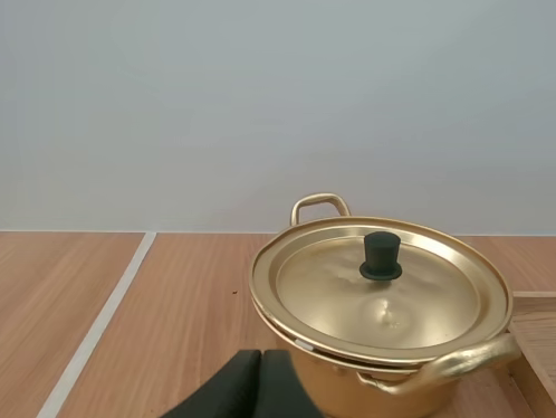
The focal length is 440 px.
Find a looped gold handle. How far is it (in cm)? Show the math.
Pixel: (499, 350)
Endpoints: (373, 386), (518, 346)
Size in pixels = √((518 - 373)² + (386 - 346)²) = 150 px
Physical size ≈ 7.4 cm
Distance from the camera = focal length · physical size / size in pixels = 440 · 7.4 / 150 = 21.7 cm
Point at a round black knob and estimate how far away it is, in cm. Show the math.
Pixel: (381, 266)
Endpoints: (380, 231), (380, 279)
Size in pixels = 279 - 231 = 48 px
Physical size ≈ 3.1 cm
Distance from the camera = focal length · physical size / size in pixels = 440 · 3.1 / 48 = 28.4 cm
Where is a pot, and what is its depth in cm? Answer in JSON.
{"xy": [385, 309], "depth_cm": 25.8}
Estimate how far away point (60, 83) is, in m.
0.404
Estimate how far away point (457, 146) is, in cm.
44.9
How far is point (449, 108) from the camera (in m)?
0.429
